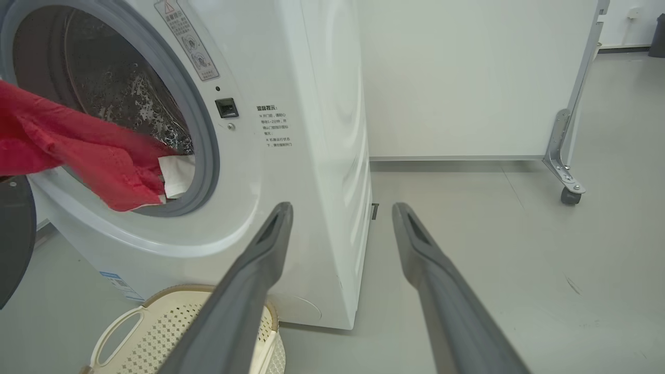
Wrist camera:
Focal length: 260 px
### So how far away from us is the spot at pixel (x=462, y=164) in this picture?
99.7 centimetres

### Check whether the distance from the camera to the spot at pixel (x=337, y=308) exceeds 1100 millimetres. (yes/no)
No

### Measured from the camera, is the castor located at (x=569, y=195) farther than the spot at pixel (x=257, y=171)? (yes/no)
Yes

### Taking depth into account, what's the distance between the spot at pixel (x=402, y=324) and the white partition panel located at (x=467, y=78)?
71.1 centimetres

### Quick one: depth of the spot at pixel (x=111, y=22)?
25.9 centimetres

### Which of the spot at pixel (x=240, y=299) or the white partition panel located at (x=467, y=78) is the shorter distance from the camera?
The spot at pixel (x=240, y=299)

